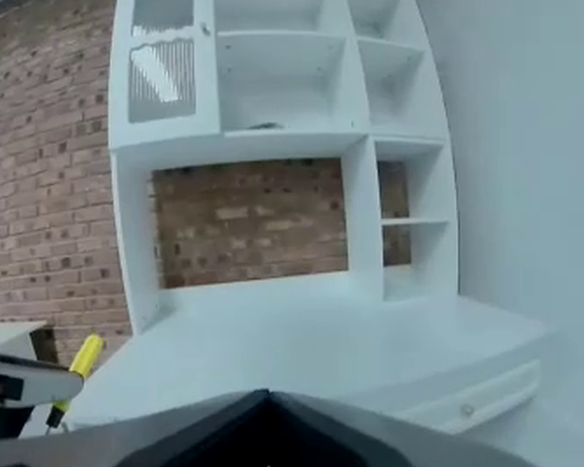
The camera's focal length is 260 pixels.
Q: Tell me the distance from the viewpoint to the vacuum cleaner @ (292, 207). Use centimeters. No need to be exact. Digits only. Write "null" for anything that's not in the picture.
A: null
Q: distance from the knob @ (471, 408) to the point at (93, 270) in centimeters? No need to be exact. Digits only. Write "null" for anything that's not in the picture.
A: 119
